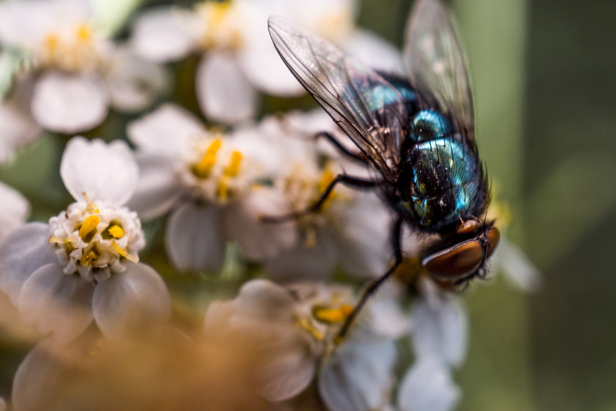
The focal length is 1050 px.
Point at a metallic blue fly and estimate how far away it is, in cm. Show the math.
Position in the image: (407, 138)
Edges: (286, 19), (471, 274)
Span in the image = √((471 - 286)² + (274 - 19)²) = 315 px
Physical span ≈ 1.2 cm
Depth = focal length × physical span / span in the image = 1050 × 1.2 / 315 = 4.0 cm
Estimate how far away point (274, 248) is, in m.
0.041
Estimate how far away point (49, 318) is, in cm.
3.6
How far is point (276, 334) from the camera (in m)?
0.039
